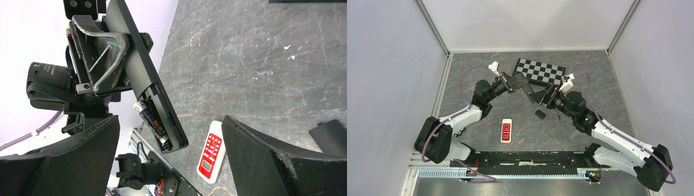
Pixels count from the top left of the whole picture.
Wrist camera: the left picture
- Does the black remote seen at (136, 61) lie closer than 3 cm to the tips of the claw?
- no
